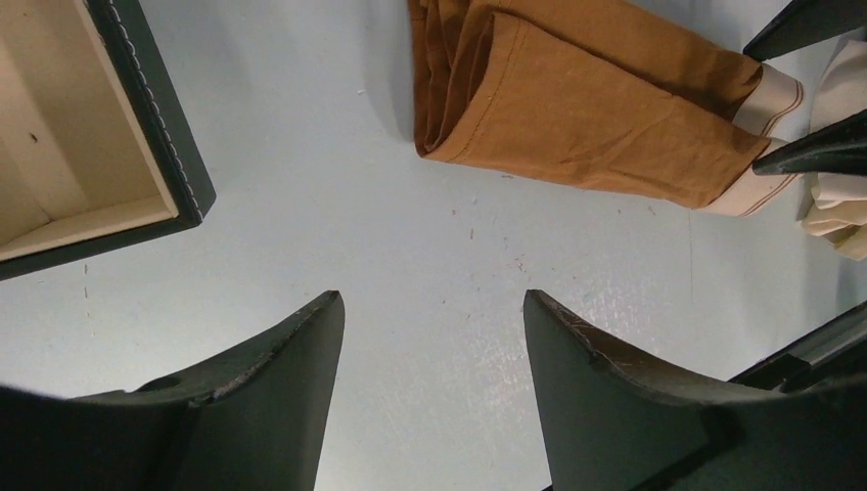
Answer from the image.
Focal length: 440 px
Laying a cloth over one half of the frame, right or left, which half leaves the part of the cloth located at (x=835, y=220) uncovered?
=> left
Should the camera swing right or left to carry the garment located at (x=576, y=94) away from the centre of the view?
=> left
